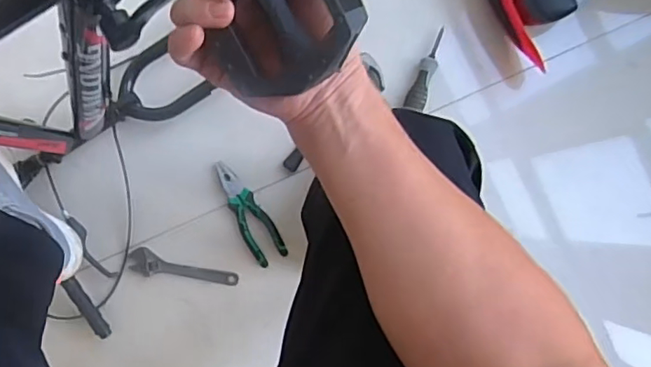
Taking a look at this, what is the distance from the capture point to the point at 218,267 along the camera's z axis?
90.9 centimetres

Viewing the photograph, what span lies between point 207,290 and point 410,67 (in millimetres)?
500

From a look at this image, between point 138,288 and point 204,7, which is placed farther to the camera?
point 138,288

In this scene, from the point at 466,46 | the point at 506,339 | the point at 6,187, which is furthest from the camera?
the point at 466,46

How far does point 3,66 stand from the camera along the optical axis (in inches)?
37.04

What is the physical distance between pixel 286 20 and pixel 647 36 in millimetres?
1847

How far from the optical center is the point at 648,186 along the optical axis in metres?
2.286

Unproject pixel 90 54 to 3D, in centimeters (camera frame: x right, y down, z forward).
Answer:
(-24.5, -13.4, 55.0)

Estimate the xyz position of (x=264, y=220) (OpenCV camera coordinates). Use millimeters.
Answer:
(-104, 62, 902)

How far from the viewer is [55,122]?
862 mm

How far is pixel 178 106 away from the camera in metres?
0.858

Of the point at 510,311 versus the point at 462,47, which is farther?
the point at 462,47

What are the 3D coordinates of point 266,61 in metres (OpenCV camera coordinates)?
(-0.040, -0.080, 0.366)

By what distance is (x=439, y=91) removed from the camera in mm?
937

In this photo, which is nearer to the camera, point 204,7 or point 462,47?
point 204,7

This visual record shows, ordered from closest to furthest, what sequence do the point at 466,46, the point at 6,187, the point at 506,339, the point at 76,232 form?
the point at 506,339
the point at 6,187
the point at 76,232
the point at 466,46

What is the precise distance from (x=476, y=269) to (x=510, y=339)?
1.64 inches

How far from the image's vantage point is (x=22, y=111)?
0.989 m

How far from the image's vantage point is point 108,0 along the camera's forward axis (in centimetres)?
44.0

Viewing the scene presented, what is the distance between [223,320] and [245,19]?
25.31 inches

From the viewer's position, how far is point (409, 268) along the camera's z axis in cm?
34.0

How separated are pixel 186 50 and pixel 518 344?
0.867 ft
